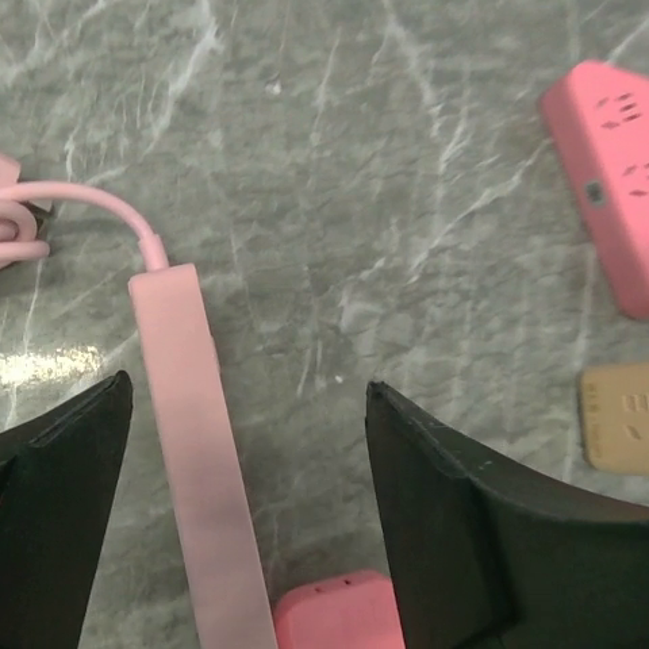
Q: Which way would a fan aimed from the pink plug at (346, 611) at the pink power strip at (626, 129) push the air, left or right as seen by the camera?
A: Right
Q: Looking through the camera, which side of the pink plug does the pink power strip not sit on, left or right?
A: Left
